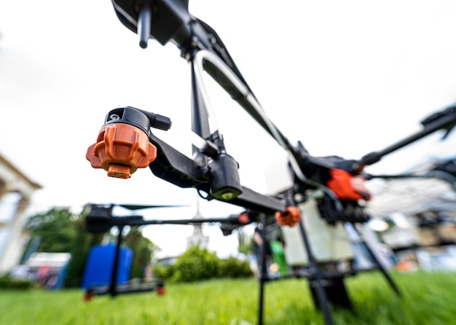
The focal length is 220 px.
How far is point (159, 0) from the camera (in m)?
1.17
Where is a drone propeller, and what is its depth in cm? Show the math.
Position in the image: (147, 206)
Endpoints: (116, 205), (188, 205)
Span in pixels = 188 - 116 = 72 px
Actual span ≈ 52.1 cm
Distance from the camera = focal length × actual span / span in pixels = 220 × 52.1 / 72 = 159.2 cm
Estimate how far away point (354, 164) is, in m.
1.92
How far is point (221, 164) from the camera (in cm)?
101.3
